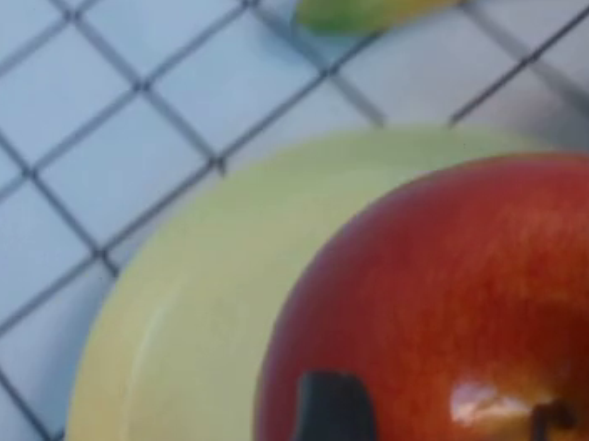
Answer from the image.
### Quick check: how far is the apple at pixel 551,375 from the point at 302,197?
The apple at pixel 551,375 and the point at 302,197 sit about 190 mm from each other.

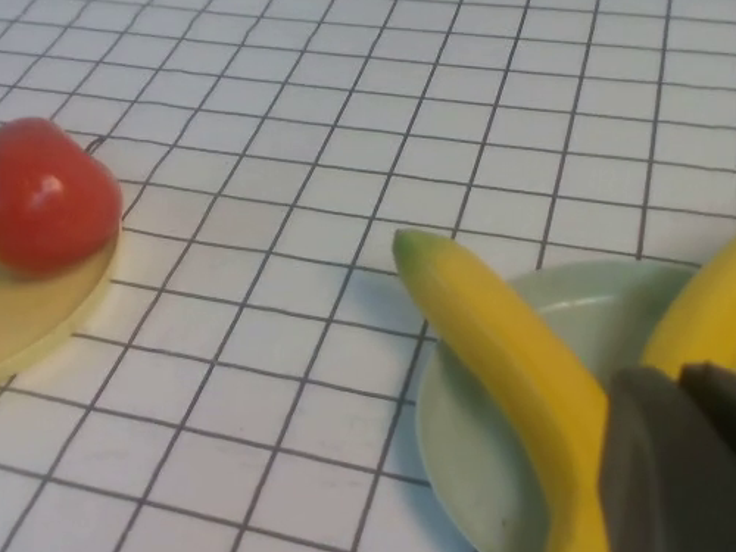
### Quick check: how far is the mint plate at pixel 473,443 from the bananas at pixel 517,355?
The mint plate at pixel 473,443 and the bananas at pixel 517,355 sit about 47 mm from each other.

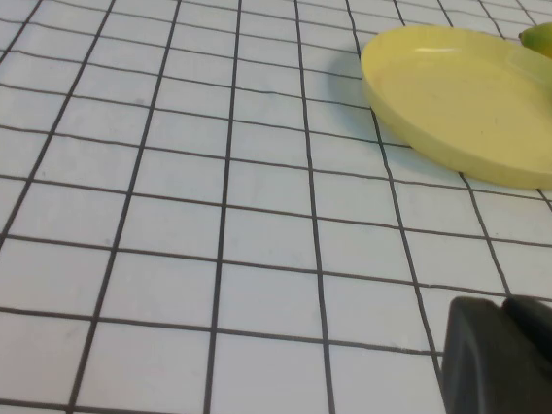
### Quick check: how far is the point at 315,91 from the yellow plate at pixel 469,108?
The point at 315,91 and the yellow plate at pixel 469,108 sit about 113 mm from each other.

